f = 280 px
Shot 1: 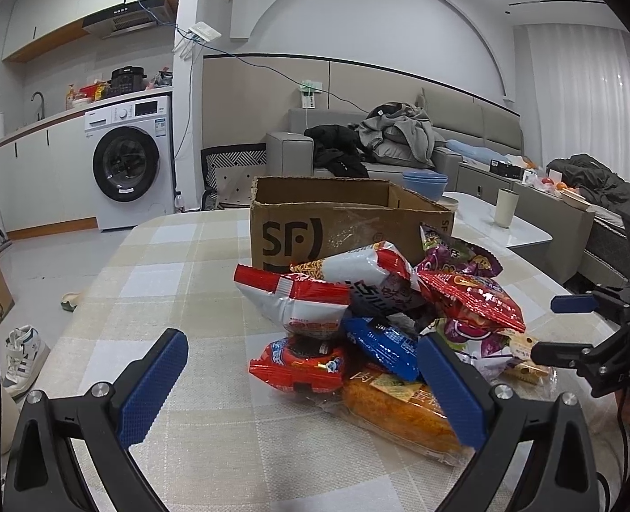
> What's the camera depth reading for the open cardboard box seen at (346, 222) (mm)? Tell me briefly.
About 318 mm from the camera.
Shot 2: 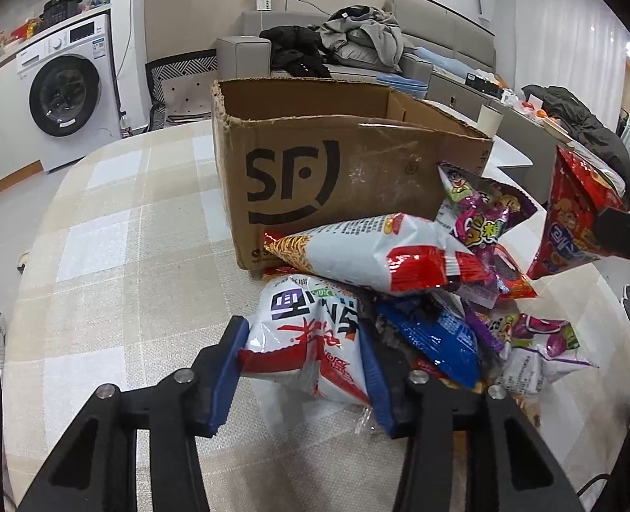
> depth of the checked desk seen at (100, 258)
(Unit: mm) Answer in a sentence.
That's 238 mm.
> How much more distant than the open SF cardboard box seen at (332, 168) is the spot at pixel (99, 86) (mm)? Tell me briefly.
1053 mm farther.
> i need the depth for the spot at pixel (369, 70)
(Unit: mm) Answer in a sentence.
It's 2048 mm away.
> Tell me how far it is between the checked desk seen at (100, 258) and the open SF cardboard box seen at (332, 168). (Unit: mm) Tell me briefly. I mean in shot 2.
Roughly 261 mm in a straight line.
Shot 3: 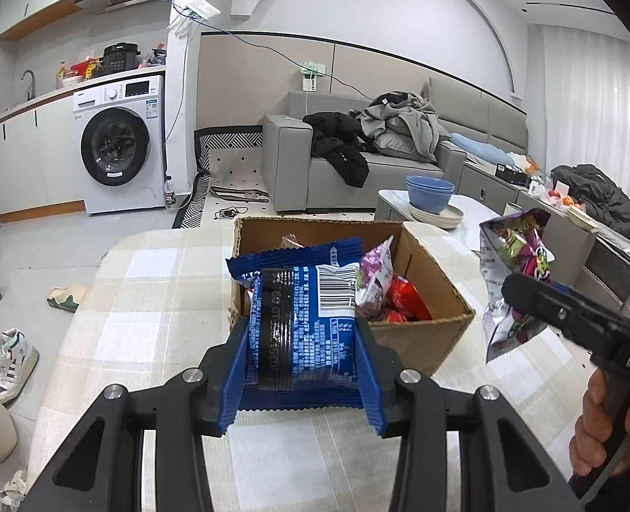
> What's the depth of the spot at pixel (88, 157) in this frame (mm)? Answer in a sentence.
It's roughly 1508 mm from the lens.
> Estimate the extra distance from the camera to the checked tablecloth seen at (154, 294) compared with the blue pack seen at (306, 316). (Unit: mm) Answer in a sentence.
The checked tablecloth seen at (154, 294) is farther by 285 mm.
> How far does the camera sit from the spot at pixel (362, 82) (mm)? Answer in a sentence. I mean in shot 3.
Its depth is about 2551 mm.
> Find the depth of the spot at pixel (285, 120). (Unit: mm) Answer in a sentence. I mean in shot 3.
The spot at pixel (285, 120) sits about 2140 mm away.
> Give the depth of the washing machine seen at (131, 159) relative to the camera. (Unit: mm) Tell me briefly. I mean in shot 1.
Maybe 1855 mm.
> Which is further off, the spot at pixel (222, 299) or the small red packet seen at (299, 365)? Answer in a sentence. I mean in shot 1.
The spot at pixel (222, 299) is further.
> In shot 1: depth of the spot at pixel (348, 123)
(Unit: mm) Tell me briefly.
Estimated at 2753 mm.
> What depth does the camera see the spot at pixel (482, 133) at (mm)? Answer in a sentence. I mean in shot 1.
I'd say 3217 mm.
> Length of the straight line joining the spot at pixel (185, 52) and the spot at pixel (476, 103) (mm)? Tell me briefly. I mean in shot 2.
approx 2481 mm
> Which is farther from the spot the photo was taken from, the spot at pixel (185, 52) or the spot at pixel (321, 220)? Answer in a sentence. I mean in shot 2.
I'd go with the spot at pixel (185, 52).
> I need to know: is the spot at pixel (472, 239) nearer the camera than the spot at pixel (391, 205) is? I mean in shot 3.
yes
